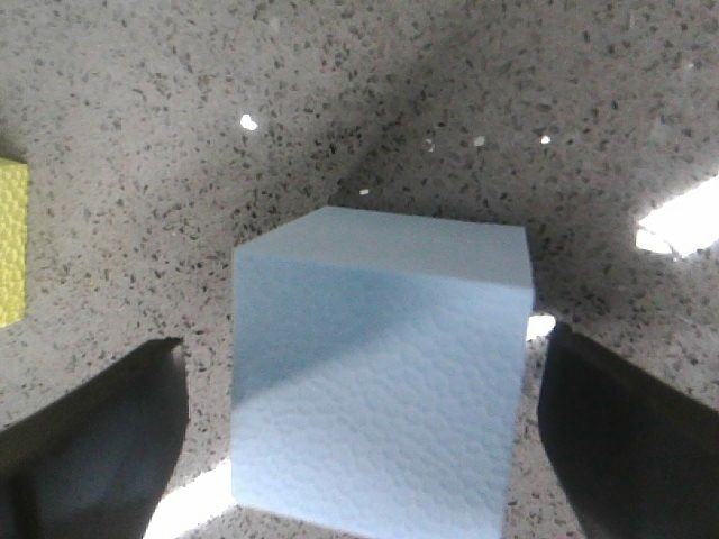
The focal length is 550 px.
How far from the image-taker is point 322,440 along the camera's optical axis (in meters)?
0.12

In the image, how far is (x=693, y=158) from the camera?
0.464ft

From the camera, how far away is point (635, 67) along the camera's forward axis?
0.14m

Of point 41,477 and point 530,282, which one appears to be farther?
point 530,282

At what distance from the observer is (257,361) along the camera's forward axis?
117 mm

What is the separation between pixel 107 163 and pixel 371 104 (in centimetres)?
9.4

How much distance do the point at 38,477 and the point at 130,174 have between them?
0.14 meters

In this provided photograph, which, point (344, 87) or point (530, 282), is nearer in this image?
point (530, 282)

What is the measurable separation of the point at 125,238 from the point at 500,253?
13.2cm

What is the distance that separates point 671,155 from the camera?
0.14m

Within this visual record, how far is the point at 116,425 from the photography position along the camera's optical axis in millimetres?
82

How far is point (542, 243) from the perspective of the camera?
0.15 metres

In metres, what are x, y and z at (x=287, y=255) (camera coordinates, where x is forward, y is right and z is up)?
(0.111, -0.015, -0.002)

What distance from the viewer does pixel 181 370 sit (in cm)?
10.6

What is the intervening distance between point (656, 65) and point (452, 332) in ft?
0.30

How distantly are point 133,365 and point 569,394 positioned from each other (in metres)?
0.07

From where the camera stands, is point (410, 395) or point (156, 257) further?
point (156, 257)

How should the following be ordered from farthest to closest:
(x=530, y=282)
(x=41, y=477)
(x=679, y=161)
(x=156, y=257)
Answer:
(x=156, y=257), (x=679, y=161), (x=530, y=282), (x=41, y=477)

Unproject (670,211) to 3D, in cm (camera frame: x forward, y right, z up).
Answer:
(14.5, 8.1, 0.9)

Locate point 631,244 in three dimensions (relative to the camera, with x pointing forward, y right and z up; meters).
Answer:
(0.149, 0.073, 0.000)

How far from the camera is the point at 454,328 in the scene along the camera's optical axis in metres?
0.10

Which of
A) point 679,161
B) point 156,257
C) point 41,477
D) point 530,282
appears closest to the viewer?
point 41,477

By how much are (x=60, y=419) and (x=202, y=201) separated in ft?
0.38
